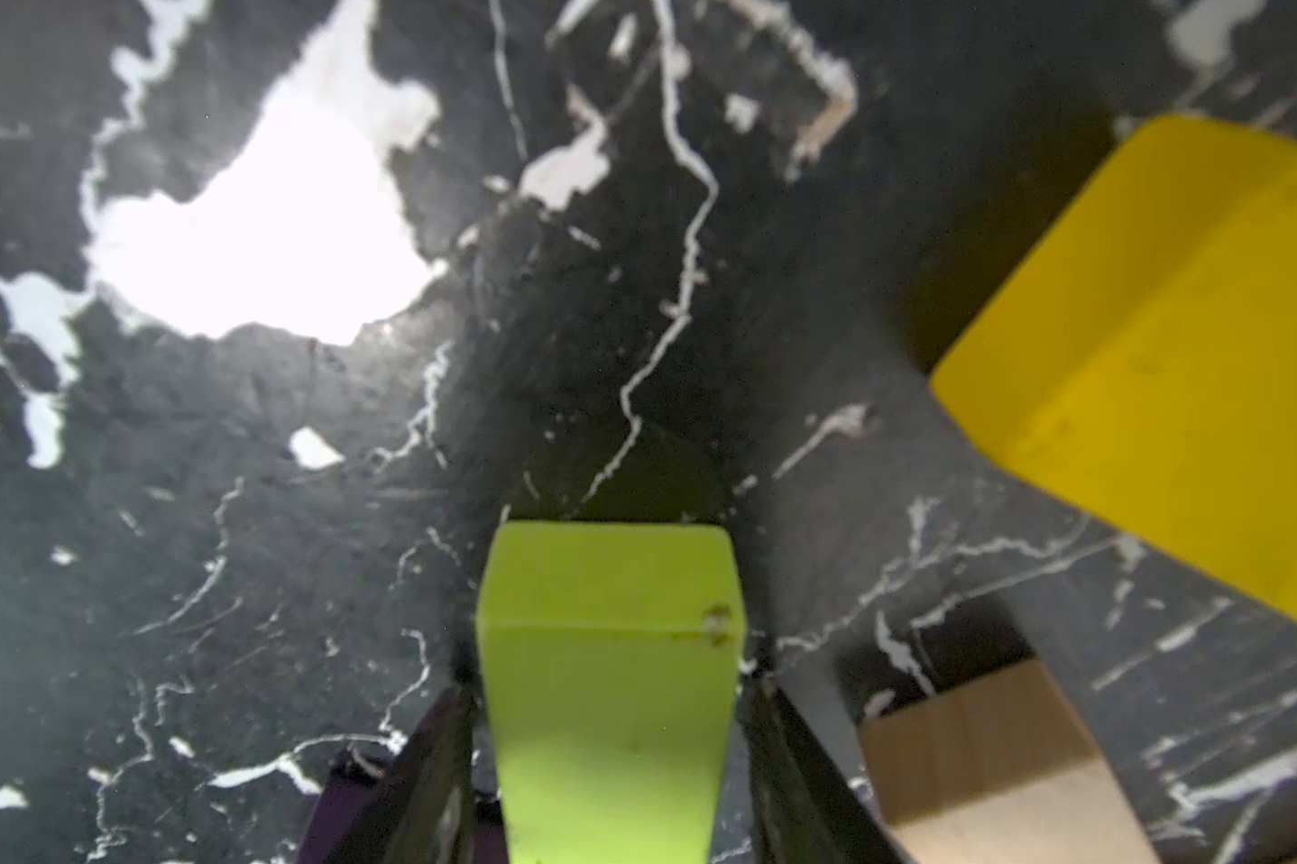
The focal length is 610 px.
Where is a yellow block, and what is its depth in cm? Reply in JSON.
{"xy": [1269, 405], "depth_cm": 5.2}
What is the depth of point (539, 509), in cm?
7.7
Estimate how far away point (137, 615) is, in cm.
8.8
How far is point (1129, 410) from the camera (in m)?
0.05
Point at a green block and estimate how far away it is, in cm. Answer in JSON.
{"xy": [604, 629], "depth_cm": 6.7}
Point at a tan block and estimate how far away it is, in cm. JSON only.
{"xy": [988, 769], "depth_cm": 8.2}
